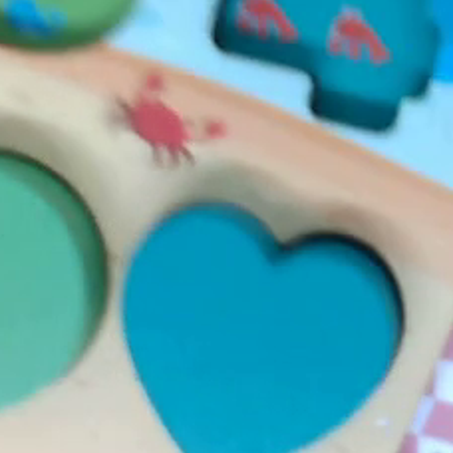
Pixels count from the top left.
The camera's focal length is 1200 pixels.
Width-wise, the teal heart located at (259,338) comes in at 2.3 centimetres.
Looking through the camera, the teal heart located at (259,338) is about 10.4 centimetres away.
